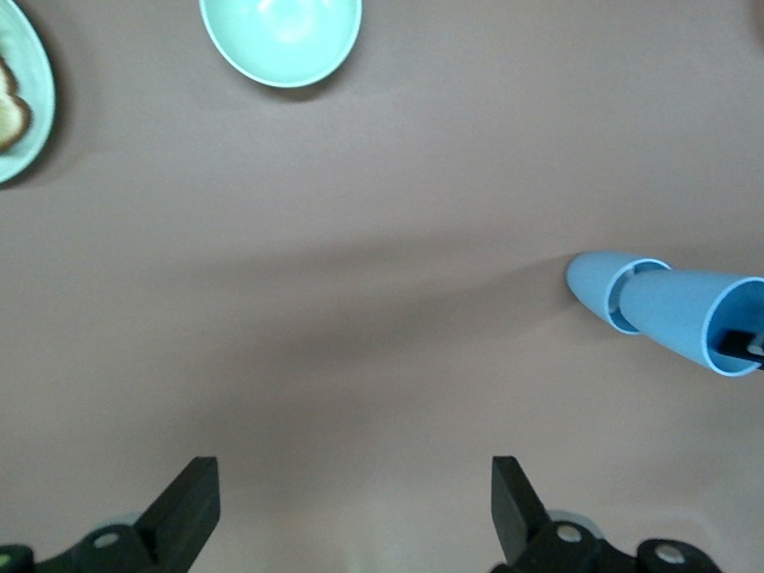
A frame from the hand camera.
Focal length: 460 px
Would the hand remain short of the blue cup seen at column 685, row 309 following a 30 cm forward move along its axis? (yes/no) no
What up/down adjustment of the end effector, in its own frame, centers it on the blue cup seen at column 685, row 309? up 3.0 cm
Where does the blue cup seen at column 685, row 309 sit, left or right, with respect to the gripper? right
